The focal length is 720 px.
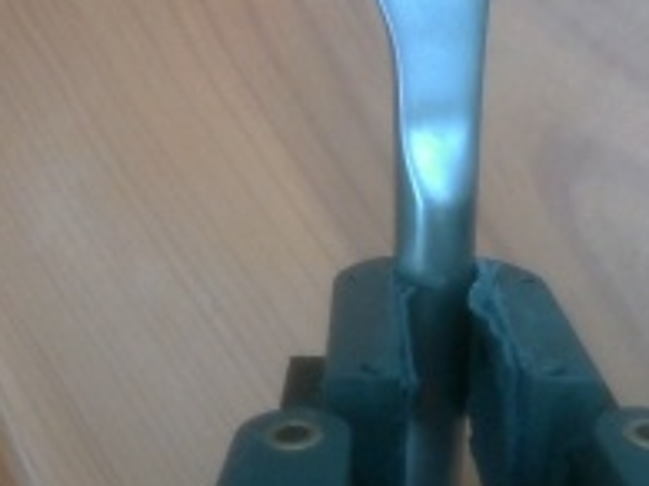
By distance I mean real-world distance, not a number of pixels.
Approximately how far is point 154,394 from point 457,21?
0.113m

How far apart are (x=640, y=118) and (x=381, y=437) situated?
0.333 feet

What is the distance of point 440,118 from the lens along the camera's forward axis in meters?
0.080

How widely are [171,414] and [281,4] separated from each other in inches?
3.84

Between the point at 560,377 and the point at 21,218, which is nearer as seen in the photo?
the point at 560,377

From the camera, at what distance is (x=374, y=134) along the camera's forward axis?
0.519 feet

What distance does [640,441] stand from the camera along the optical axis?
64mm

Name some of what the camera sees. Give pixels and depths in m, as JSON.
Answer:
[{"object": "knife", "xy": [434, 84], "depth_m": 0.079}]

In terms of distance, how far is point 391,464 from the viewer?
0.235 feet

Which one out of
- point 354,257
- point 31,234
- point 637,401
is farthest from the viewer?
point 31,234

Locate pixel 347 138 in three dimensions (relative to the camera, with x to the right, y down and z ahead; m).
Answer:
(0.005, -0.023, 0.160)

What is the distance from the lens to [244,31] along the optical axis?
175mm

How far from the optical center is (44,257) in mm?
176

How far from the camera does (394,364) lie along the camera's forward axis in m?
0.070

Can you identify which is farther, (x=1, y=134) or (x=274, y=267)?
(x=1, y=134)

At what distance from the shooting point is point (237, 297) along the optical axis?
0.522 feet

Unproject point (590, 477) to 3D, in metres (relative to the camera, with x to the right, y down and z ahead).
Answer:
(0.024, 0.021, 0.063)
